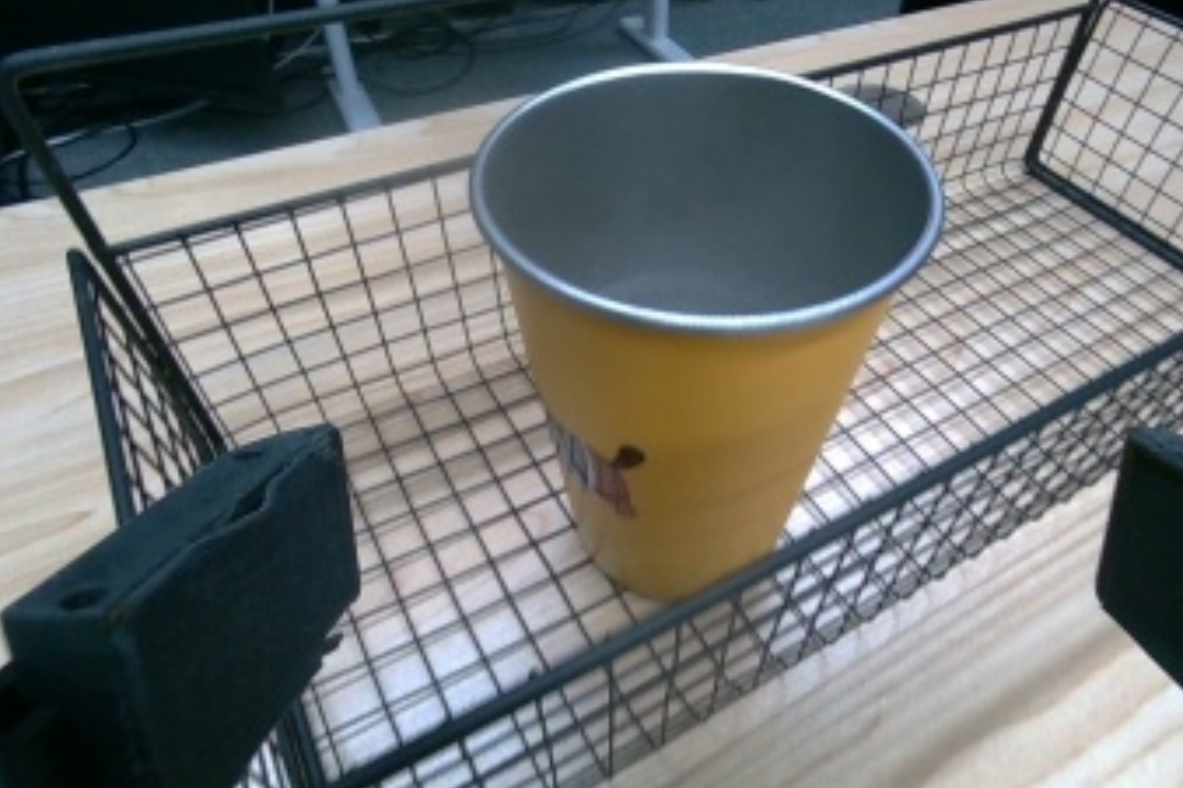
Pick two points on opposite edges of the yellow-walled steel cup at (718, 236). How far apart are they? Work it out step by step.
Actual size ~ 9.7 cm
Endpoints: (664, 68), (800, 487)
Size in pixels = sqrt((800 - 664)**2 + (487 - 68)**2) = 441 px
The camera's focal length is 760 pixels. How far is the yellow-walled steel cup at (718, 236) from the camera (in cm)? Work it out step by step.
Distance = focal length * actual size / size in pixels = 760 * 9.7 / 441 = 16.7 cm
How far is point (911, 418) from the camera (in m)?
0.252
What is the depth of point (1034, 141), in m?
0.350
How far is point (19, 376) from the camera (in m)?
0.250
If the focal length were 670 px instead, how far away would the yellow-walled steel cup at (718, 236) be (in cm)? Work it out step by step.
Distance = focal length * actual size / size in pixels = 670 * 9.7 / 441 = 14.7 cm
